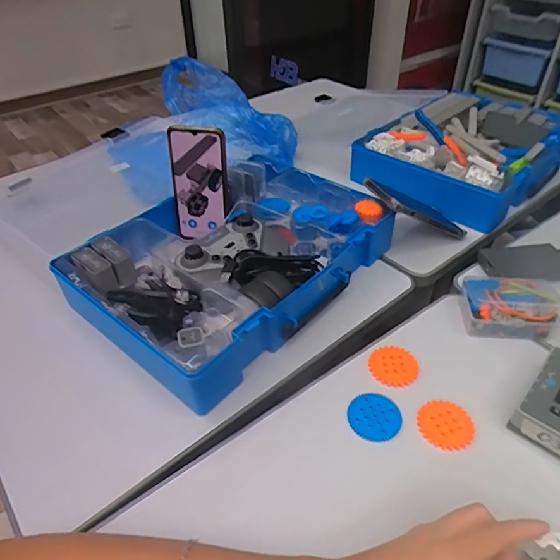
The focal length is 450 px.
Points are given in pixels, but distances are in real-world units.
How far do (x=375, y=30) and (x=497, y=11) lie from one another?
53.2cm

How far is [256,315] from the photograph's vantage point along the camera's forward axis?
458 mm

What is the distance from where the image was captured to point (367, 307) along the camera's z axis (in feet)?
1.817

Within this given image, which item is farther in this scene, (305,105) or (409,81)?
(409,81)

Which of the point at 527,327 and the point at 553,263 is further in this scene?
the point at 553,263

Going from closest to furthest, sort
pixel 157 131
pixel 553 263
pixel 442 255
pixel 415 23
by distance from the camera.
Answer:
pixel 553 263 → pixel 442 255 → pixel 157 131 → pixel 415 23

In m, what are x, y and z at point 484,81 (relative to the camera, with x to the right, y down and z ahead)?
(0.938, -0.912, 2.080)

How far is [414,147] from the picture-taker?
756mm

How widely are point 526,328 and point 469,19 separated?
197.0cm

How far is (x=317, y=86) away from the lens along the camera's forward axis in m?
1.153

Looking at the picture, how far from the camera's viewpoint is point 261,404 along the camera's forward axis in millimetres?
469

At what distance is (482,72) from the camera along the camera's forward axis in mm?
2057

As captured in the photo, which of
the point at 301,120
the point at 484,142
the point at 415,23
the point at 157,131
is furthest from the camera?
the point at 415,23

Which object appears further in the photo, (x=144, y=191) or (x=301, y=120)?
(x=301, y=120)

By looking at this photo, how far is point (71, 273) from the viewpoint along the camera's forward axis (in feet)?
1.697

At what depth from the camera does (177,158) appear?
1.986ft

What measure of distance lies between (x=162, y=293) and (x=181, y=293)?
0.80 inches

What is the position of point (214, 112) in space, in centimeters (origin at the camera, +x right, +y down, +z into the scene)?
(-12.4, -31.7, 85.8)

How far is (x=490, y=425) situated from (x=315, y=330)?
0.662 ft

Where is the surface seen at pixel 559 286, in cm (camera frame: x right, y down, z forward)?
(34.9, 0.8, 56.5)

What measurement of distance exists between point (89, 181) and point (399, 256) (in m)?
0.504

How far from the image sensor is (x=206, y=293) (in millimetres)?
499
